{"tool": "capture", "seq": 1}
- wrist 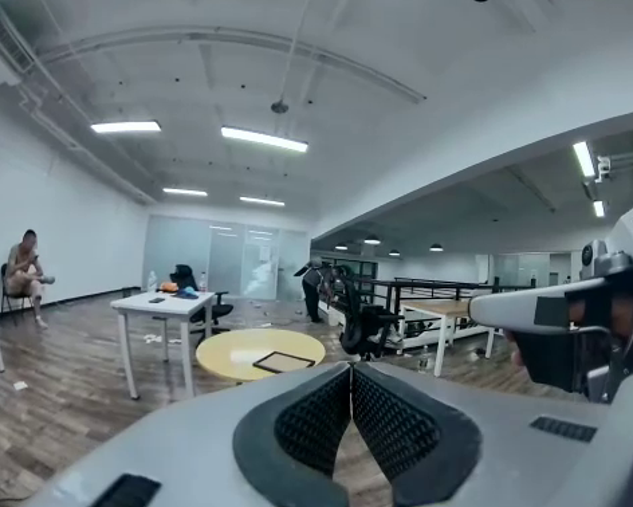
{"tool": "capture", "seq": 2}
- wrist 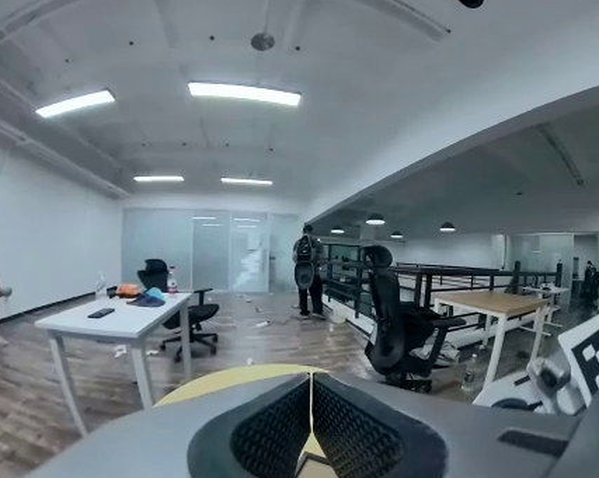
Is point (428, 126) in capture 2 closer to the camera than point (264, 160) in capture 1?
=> Yes
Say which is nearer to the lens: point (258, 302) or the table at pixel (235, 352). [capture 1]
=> The table at pixel (235, 352)
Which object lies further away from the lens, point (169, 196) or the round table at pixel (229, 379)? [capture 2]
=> Point (169, 196)
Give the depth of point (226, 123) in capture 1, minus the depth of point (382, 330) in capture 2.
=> 2.24 m
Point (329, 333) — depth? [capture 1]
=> 3.39 m
